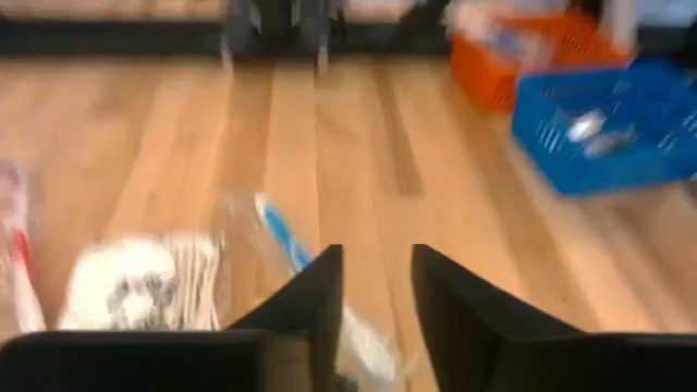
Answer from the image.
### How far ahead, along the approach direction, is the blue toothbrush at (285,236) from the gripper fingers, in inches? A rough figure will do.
The blue toothbrush at (285,236): 5 inches.

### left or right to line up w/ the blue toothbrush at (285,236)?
Going by the photo, left.

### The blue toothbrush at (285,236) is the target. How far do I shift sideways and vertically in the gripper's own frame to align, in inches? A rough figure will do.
It's 2 inches to the left and 2 inches down.

